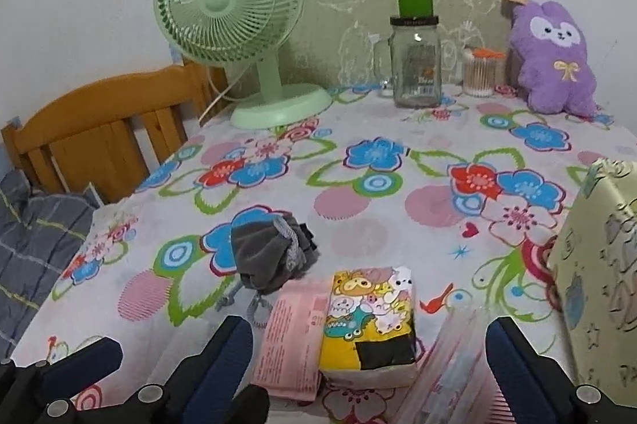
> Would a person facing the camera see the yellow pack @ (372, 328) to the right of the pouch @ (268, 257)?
no
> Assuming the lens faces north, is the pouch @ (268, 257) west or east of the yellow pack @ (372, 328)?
west
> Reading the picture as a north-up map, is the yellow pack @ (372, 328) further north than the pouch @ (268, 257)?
no
